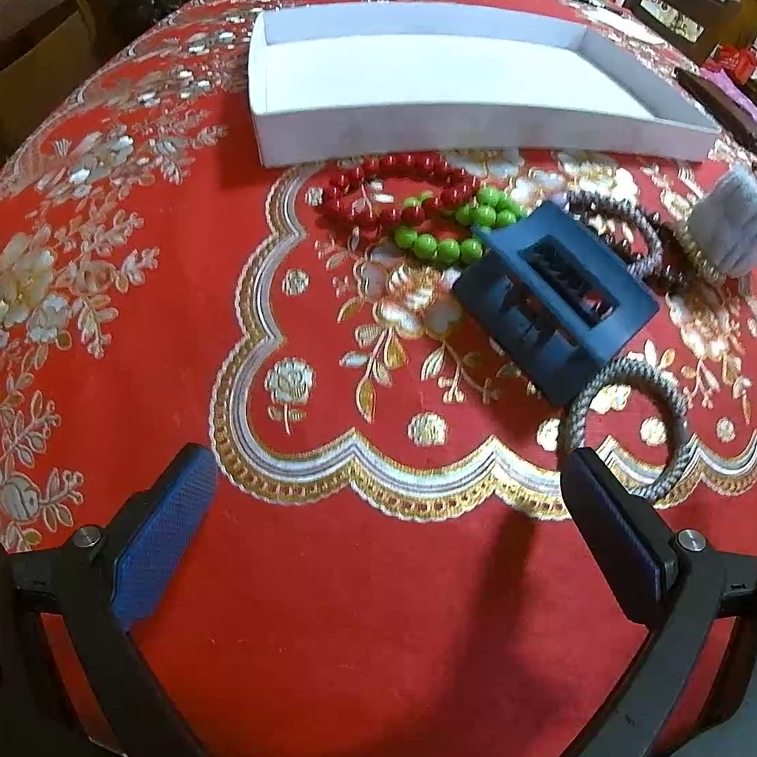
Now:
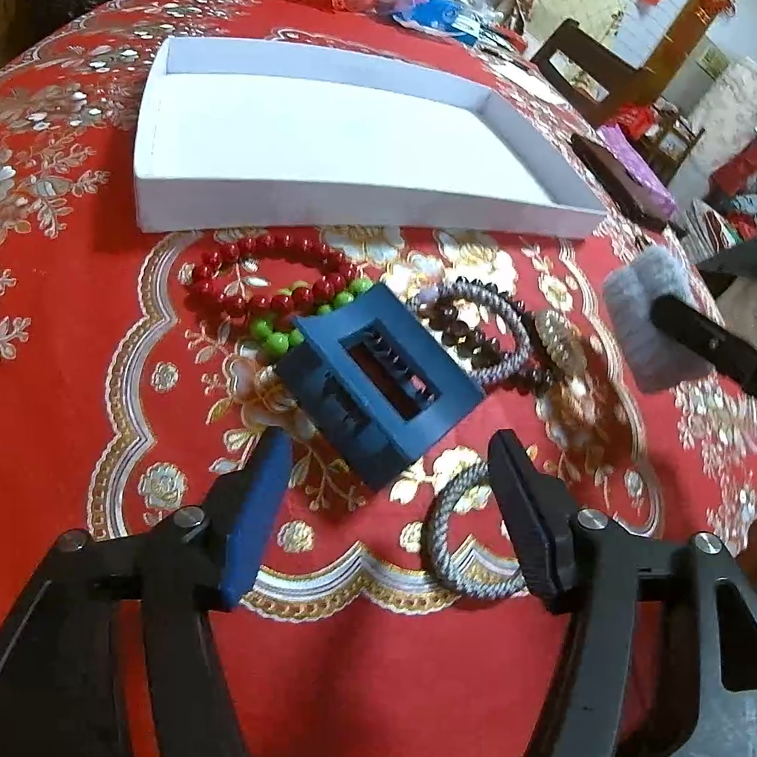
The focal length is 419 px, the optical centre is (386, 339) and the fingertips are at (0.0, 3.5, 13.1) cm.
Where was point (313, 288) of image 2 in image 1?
[440, 198]
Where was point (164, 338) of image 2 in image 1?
[294, 250]
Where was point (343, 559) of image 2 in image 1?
[476, 454]
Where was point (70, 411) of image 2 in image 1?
[197, 321]
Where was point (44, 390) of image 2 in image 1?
[172, 306]
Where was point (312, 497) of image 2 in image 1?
[445, 389]
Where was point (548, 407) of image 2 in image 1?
[683, 311]
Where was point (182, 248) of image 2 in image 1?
[306, 176]
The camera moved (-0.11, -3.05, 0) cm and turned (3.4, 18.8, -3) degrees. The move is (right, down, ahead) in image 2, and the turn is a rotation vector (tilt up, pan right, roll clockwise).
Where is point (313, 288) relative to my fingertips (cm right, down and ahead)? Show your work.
In image 1: (440, 198)
Lens distortion: too large to triangulate
Depth ≈ 17.6 cm
Right of the camera = (x − centre x) × depth ÷ focal length = (313 − 386) × 17.6 ÷ 419 = -3.1 cm
Down from the camera = (y − centre y) × depth ÷ focal length = (288 − 339) × 17.6 ÷ 419 = -2.1 cm
From the fingertips = (right, down, depth) − fingertips = (-3.1, -2.1, 17.6) − (0.0, 3.5, 13.1) = (-3.1, -5.6, 4.5) cm
Would the fingertips close on that exact spot? no
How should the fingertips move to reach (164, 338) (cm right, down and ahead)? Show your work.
In image 1: (294, 250)
Lens distortion: significant, but it mostly cancels in the depth
Corrected for the turn = (294, 250) rotated by (-3.4, -18.8, 3) degrees = (140, 256)
Disparity in y = 256 − 338 = -82 px
Pixels from centre = 256 − 339 = -83 px
Depth = (focal length × move down − pixels from centre × move ahead) ÷ disparity = (419 × (-3.05) − (-83) × 0) ÷ (-82) = (-1277.95 − 0) ÷ (-82) = -1277.95 ÷ (-82) = 15.6 cm
Right of the camera ≈ -9.2 cm
Down from the camera ≈ 0.0 cm
From the fingertips = (right, down, depth) − fingertips = (-9.2, 0.0, 15.6) − (0.0, 3.5, 13.1) = (-9.2, -3.5, 2.5) cm
Would the fingertips close on that exact spot? no
